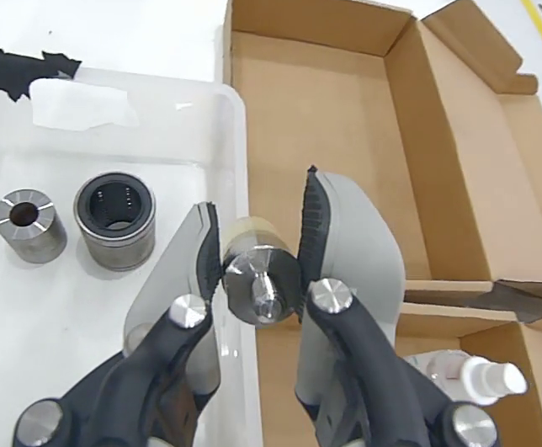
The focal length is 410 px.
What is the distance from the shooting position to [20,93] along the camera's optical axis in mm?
279

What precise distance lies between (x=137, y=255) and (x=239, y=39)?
285mm

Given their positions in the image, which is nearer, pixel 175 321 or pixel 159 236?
pixel 175 321

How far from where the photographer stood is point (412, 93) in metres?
0.44

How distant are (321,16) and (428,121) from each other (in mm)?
171

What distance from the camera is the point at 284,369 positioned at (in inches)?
12.69

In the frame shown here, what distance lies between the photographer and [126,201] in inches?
11.82

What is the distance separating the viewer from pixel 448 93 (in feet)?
1.38

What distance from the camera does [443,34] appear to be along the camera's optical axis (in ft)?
1.52

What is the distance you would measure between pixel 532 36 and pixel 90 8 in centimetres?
214.8

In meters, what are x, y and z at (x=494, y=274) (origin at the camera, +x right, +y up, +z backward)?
(0.184, -0.043, -0.330)

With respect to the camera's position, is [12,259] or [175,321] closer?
[175,321]

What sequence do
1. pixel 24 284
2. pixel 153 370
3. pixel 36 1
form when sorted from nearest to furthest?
pixel 153 370 < pixel 24 284 < pixel 36 1

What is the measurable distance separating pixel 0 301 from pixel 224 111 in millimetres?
217

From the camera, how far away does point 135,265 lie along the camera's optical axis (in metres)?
0.32

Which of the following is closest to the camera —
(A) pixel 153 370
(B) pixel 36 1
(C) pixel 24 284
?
(A) pixel 153 370

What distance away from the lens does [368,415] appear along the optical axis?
2.73 inches

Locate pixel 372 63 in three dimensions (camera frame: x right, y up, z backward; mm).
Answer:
(124, 199, -489)

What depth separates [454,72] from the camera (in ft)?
1.51

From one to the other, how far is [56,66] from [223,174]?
13.6cm

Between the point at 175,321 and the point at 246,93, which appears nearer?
the point at 175,321

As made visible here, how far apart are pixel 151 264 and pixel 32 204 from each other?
0.10 meters

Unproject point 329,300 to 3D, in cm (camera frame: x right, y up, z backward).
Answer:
(1.2, -1.7, -8.9)
